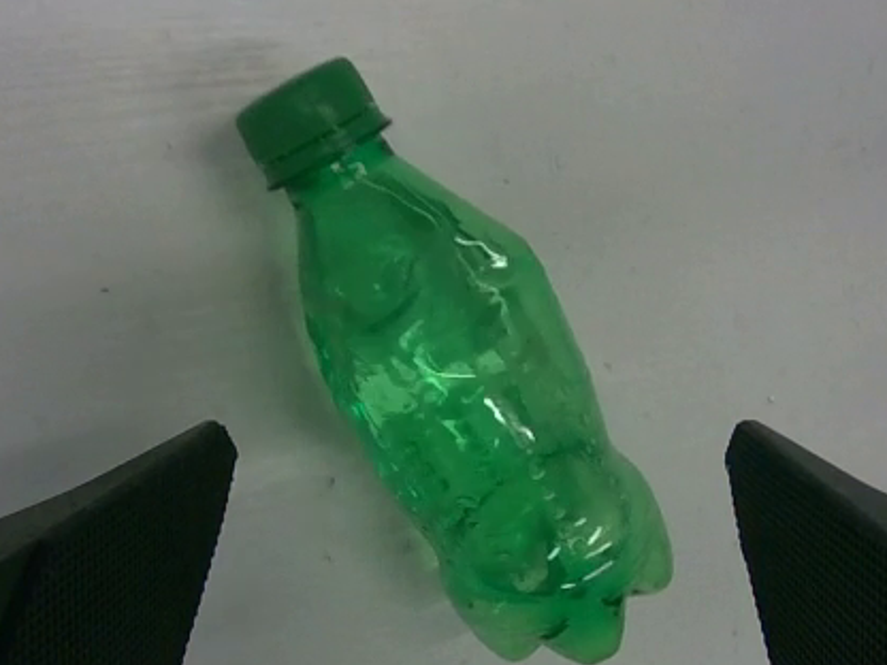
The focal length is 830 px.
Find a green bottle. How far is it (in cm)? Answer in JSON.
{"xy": [448, 399], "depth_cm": 19.4}
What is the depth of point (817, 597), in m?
0.104
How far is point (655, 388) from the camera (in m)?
0.279
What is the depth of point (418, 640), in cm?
24.9
